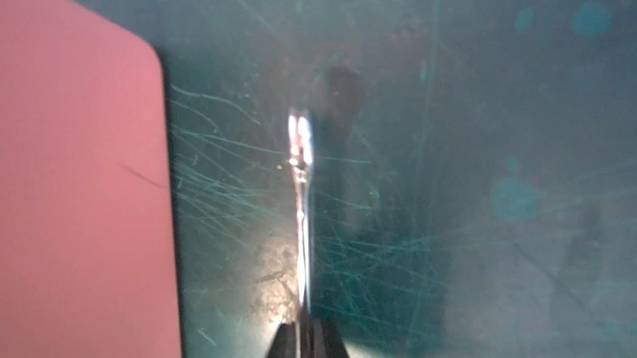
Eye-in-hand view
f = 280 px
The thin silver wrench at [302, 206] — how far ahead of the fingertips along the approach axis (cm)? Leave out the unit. 1.9
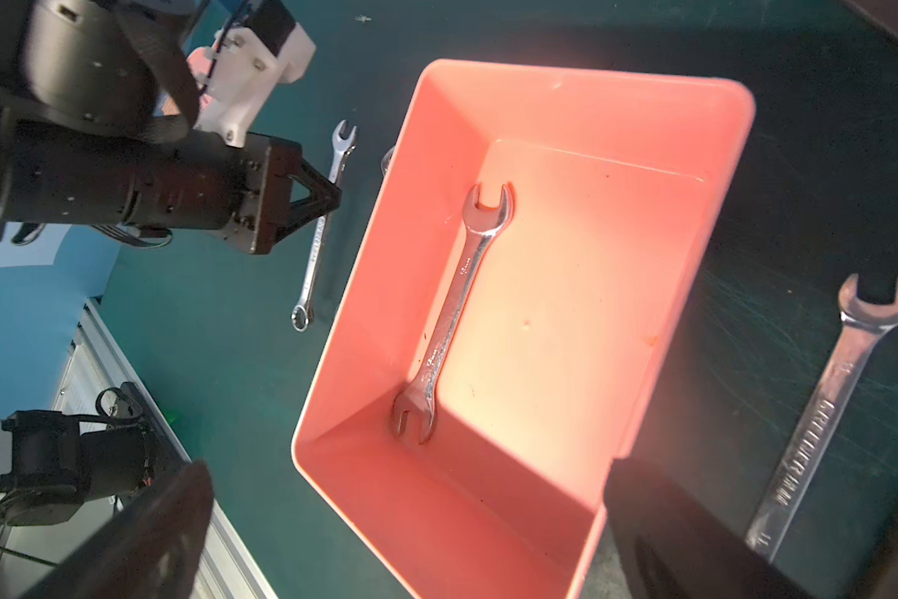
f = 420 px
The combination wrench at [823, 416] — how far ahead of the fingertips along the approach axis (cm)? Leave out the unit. 7.5
